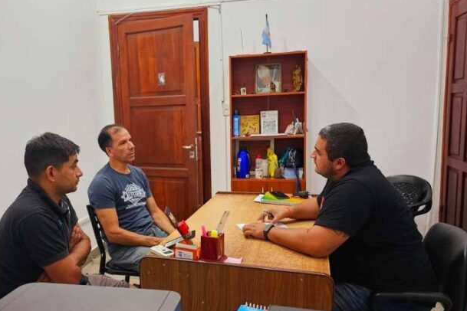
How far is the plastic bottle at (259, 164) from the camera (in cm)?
360.0
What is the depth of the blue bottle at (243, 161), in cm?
364.6
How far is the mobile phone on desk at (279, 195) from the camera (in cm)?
252.7
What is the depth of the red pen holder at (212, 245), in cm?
156.2
